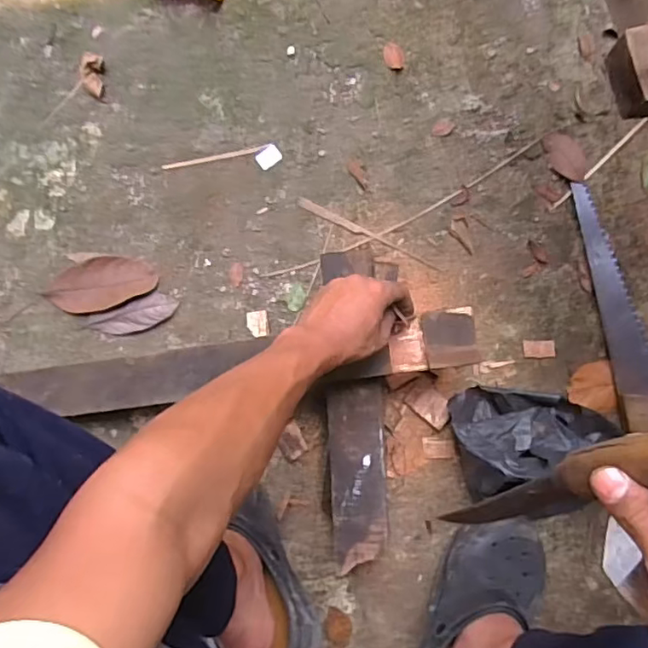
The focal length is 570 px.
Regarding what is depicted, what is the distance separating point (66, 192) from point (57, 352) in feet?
0.69

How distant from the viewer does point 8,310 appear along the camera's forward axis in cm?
75.8

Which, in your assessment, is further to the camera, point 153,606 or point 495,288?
point 495,288

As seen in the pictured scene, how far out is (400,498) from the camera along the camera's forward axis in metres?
0.71

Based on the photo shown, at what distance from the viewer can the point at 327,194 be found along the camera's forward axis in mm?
753

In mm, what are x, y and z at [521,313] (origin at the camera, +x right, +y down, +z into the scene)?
(256, -14, 729)

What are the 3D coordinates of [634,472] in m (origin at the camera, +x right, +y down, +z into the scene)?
(0.157, 0.075, 0.280)

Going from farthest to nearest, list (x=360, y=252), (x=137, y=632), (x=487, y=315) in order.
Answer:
1. (x=487, y=315)
2. (x=360, y=252)
3. (x=137, y=632)

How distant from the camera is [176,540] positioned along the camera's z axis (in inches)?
11.11

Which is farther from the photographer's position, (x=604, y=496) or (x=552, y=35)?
(x=552, y=35)

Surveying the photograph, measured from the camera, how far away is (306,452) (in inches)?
28.22

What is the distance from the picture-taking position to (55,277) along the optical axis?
758mm

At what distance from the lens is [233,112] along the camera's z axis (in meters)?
0.77

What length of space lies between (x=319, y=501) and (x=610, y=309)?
44.3cm

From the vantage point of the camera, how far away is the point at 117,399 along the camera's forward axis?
0.66 m

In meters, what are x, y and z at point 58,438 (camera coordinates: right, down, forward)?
(-0.157, 0.068, 0.344)

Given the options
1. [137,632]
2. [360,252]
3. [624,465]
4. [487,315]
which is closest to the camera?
[137,632]

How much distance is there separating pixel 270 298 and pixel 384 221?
7.07 inches

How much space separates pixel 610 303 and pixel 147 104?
0.66m

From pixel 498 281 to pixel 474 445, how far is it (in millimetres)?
231

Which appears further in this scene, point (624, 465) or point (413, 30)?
point (413, 30)

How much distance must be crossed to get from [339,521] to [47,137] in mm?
622

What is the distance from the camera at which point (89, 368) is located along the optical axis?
2.212ft
